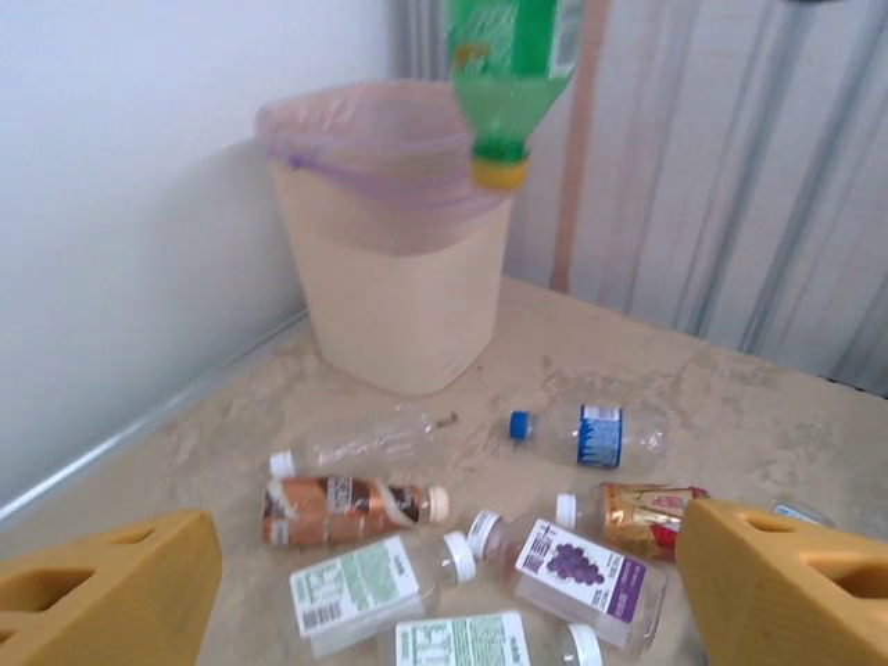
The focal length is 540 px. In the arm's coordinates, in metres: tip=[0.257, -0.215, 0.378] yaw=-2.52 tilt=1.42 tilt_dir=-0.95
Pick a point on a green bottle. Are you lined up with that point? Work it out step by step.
Green bottle: at (514, 47)
Where the gripper would land if lowered straight down: below the picture
Gap right in the picture ~ 0.033 m
Gap up in the picture ~ 0.211 m
Picture right, in the arm's axes = (cos(yaw), sin(yaw)) = (cos(-2.52), sin(-2.52)) = (-0.813, -0.582)
Picture up, in the arm's axes = (-sin(yaw), cos(yaw)) = (0.582, -0.813)
Move = gap right * picture right + gap up * picture up = 0.033 * (-0.813, -0.582) + 0.211 * (0.582, -0.813) = (0.096, -0.191) m
Goal = tip + move = (0.257, -0.215) + (0.096, -0.191) = (0.353, -0.406) m
Length of the move = sqrt(0.096**2 + (-0.191)**2) = 0.214 m
Lined up (within 0.02 m)? 0.214 >= 0.02, so no
